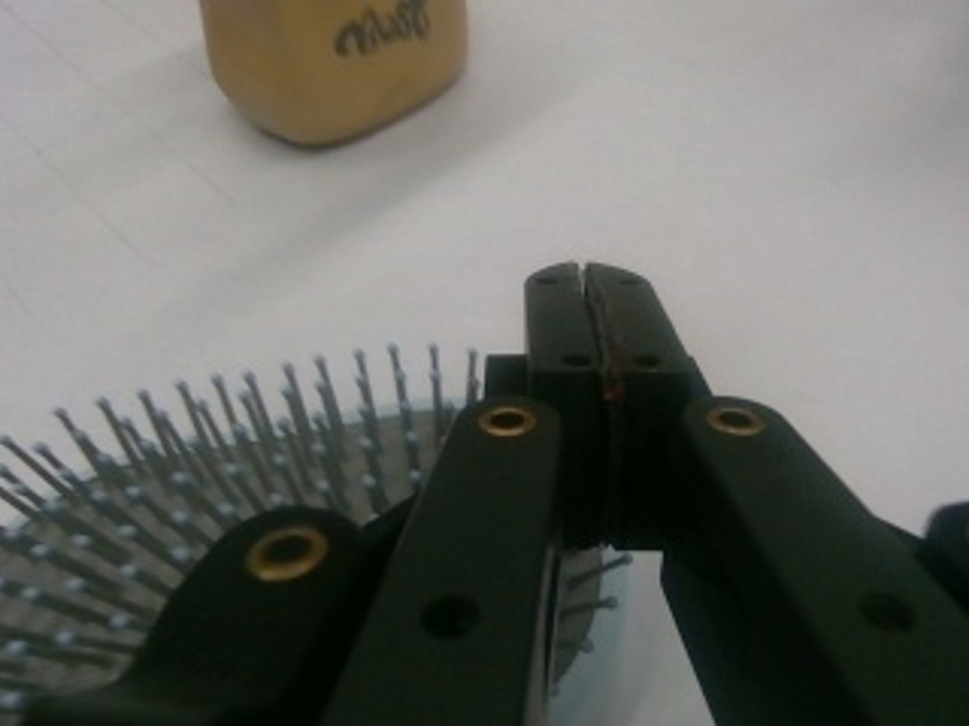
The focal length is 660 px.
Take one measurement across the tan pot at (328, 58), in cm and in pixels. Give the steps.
True size ≈ 7.6 cm
Opposite edges: (213, 74), (458, 74)
Apparent size = 458 − 213 = 245 px
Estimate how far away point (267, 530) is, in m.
0.063
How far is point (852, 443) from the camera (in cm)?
14.7
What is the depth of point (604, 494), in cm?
9.2
